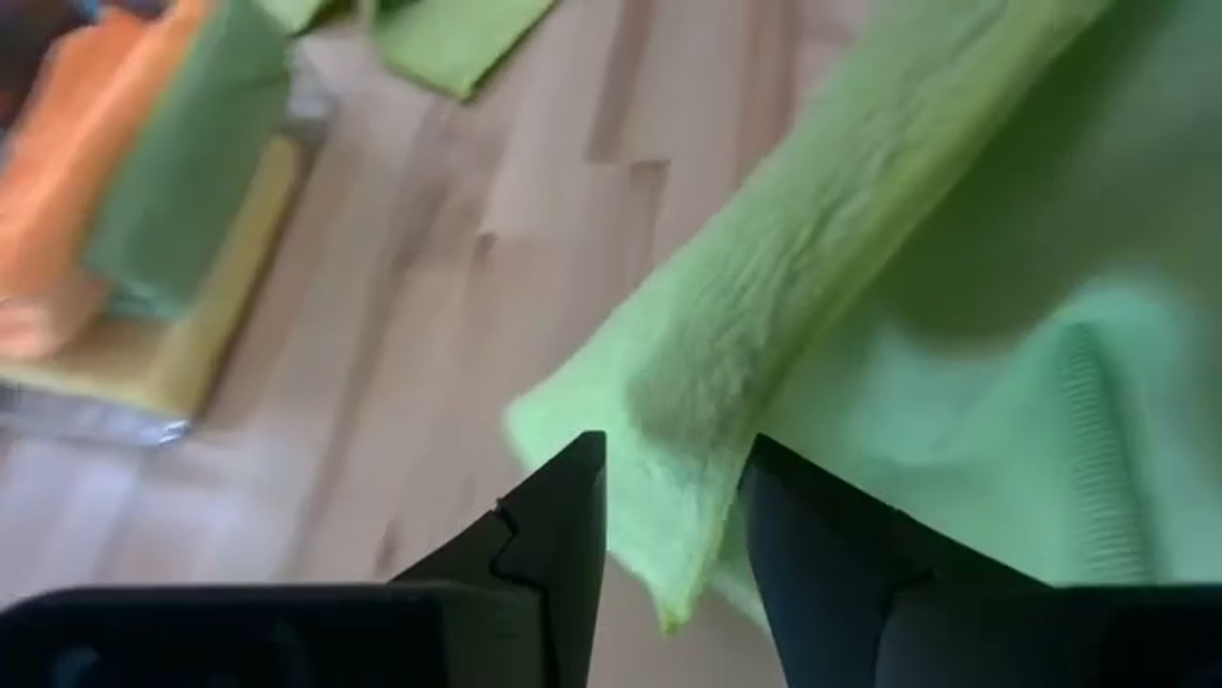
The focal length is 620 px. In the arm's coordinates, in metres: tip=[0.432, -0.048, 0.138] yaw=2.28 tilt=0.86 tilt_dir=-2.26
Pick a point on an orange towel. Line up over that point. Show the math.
Orange towel: at (41, 266)
Where the gripper would land: (716, 571)
Gap right in the picture ≈ -0.250 m
Gap up in the picture ≈ 0.108 m
Picture right, in the arm's axes = (cos(yaw), sin(yaw)) = (cos(2.28), sin(2.28)) = (-0.651, 0.759)
Picture up, in the arm's axes = (-sin(yaw), cos(yaw)) = (-0.759, -0.651)
Move = gap right · picture right + gap up · picture up = -0.250 · (-0.651, 0.759) + 0.108 · (-0.759, -0.651) = (0.081, -0.260) m
Target = tip + move = (0.432, -0.048) + (0.081, -0.260) = (0.513, -0.308) m
Length of the move = √(0.081² + (-0.260)²) = 0.272 m
Lined up already (within 0.02 m)? 0.272 ≥ 0.02, so no
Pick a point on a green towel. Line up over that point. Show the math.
Green towel: at (176, 193)
Where the gripper would land: (716, 571)
Gap right in the picture ≈ -0.226 m
Gap up in the picture ≈ 0.158 m
Picture right, in the arm's axes = (cos(yaw), sin(yaw)) = (cos(2.28), sin(2.28)) = (-0.651, 0.759)
Picture up, in the arm's axes = (-sin(yaw), cos(yaw)) = (-0.759, -0.651)
Move = gap right · picture right + gap up · picture up = -0.226 · (-0.651, 0.759) + 0.158 · (-0.759, -0.651) = (0.027, -0.274) m
Target = tip + move = (0.432, -0.048) + (0.027, -0.274) = (0.459, -0.322) m
Length of the move = √(0.027² + (-0.274)²) = 0.275 m
Lined up already (within 0.02 m)? 0.275 ≥ 0.02, so no
